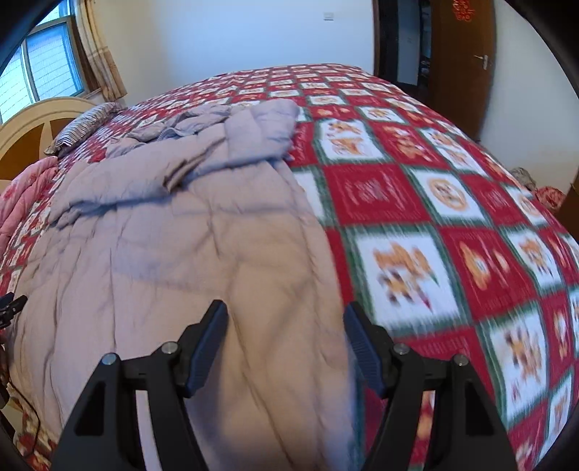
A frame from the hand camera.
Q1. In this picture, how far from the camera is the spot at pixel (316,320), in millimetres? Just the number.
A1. 126

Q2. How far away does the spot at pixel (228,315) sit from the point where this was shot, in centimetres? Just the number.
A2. 12.5

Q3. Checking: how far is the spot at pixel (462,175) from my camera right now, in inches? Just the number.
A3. 8.5

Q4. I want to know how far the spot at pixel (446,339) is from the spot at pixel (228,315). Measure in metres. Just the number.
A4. 0.149

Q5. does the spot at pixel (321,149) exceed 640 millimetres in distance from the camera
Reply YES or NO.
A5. NO

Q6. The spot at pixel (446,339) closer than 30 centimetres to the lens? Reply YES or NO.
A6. YES

